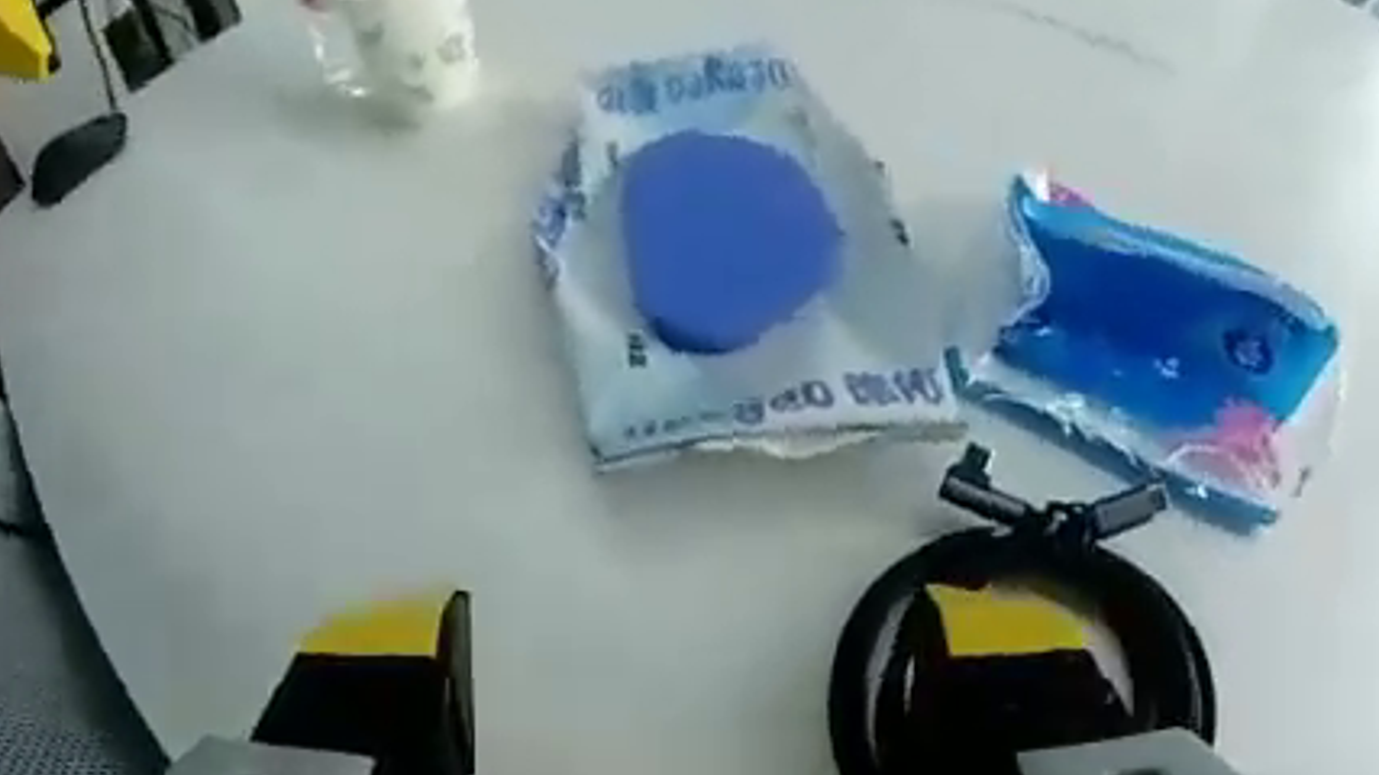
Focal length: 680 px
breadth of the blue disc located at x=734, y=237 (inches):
3.0
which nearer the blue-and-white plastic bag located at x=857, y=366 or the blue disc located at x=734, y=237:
blue-and-white plastic bag
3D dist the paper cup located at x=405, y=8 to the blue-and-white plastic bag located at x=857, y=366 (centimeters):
25.3
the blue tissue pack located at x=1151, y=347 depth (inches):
7.5
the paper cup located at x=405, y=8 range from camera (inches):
10.9
